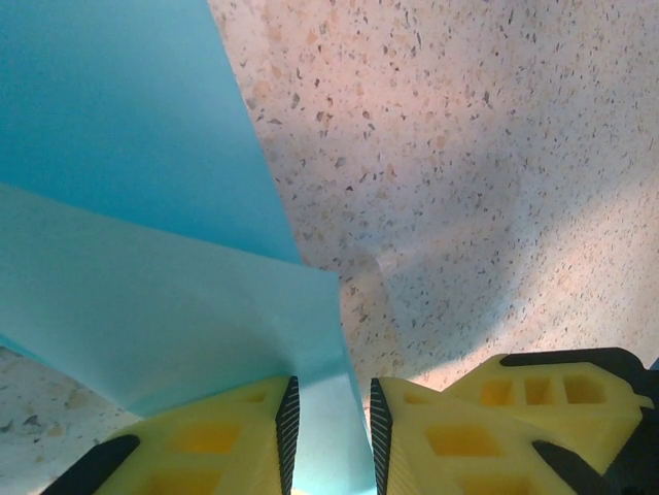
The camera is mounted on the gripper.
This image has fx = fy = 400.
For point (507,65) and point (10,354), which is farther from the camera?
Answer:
point (507,65)
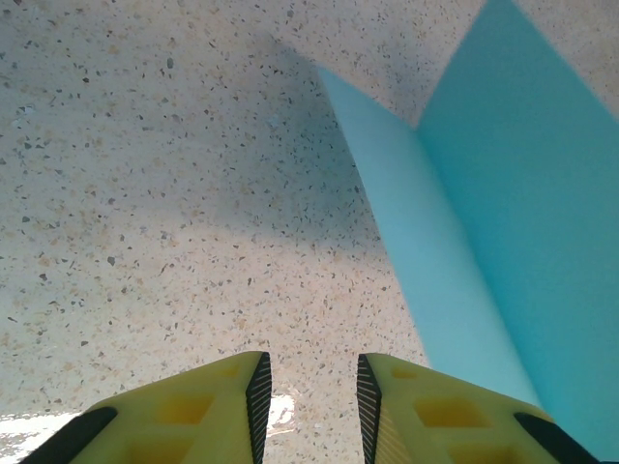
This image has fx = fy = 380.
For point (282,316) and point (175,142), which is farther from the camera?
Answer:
point (282,316)
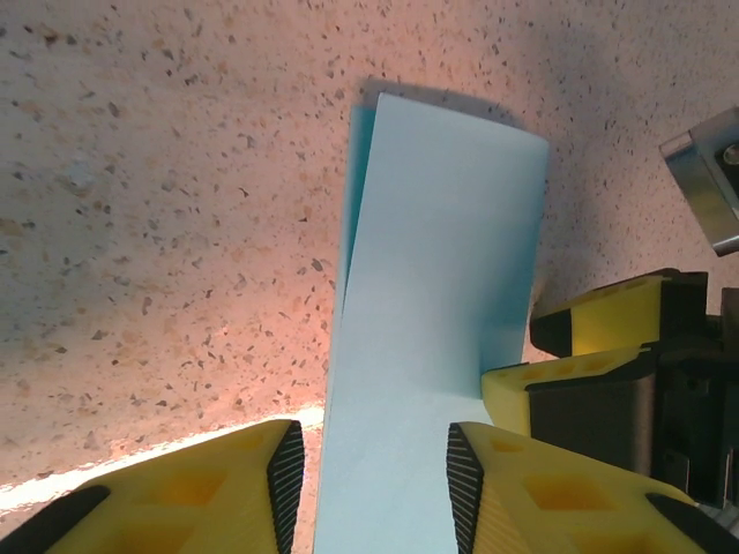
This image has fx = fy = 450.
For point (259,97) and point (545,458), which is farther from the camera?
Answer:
point (259,97)
